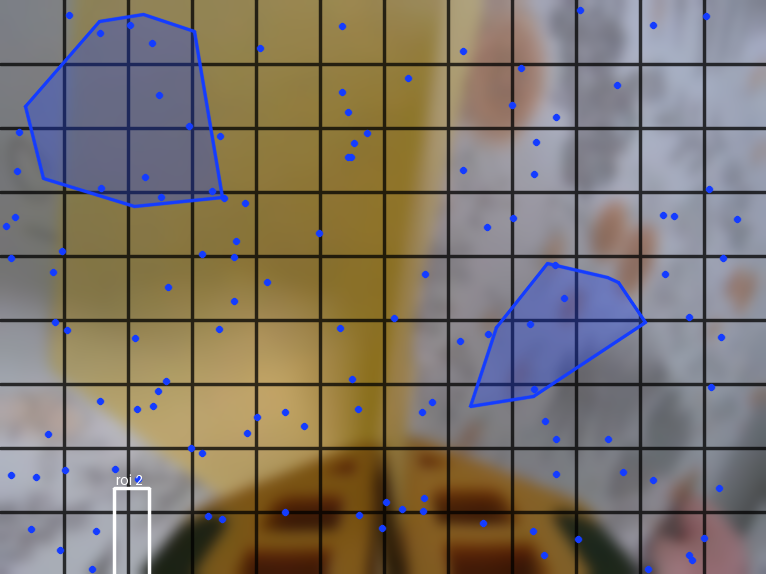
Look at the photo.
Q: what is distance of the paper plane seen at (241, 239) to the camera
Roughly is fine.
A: 115 millimeters
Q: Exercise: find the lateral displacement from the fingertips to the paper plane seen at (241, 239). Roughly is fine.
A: left 36 millimeters
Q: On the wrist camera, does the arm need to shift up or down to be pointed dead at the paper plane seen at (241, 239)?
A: up
